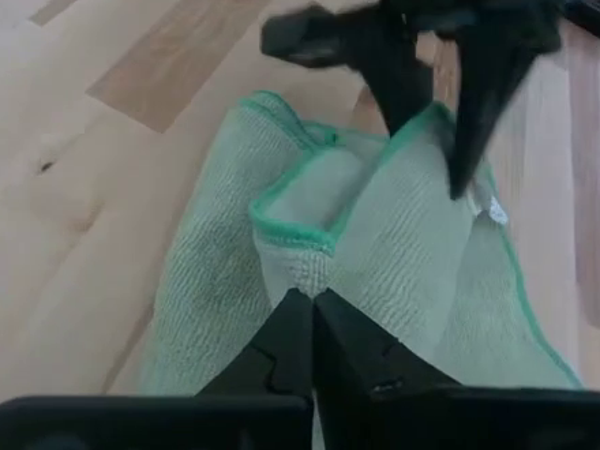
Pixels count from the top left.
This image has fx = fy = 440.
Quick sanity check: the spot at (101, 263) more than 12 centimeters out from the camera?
yes
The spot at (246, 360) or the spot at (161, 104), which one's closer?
the spot at (246, 360)
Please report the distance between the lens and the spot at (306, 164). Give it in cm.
23 centimeters
